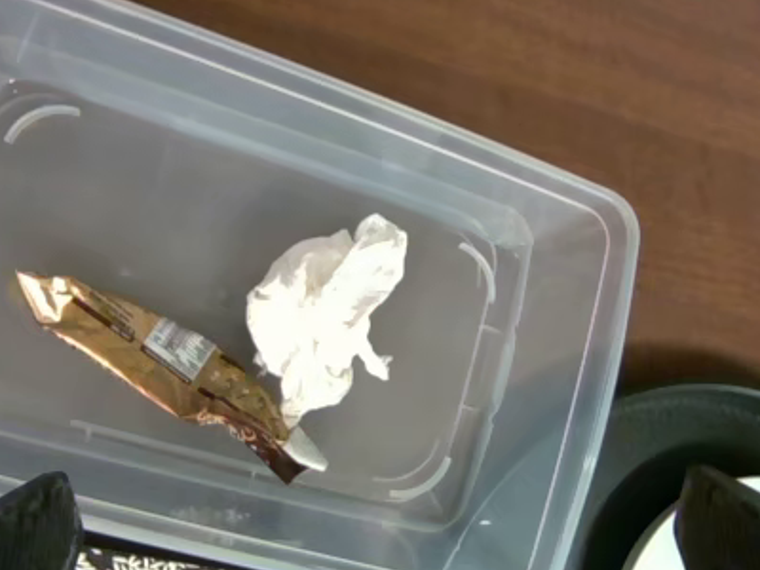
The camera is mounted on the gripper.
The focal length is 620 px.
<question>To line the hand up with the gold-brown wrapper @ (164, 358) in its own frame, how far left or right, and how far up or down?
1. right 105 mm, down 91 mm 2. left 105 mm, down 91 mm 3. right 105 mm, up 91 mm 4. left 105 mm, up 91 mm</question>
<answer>2.</answer>
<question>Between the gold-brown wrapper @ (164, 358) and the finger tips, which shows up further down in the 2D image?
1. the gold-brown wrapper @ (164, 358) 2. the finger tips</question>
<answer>2.</answer>
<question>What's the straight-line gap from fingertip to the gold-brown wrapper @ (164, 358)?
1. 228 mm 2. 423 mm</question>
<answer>1.</answer>
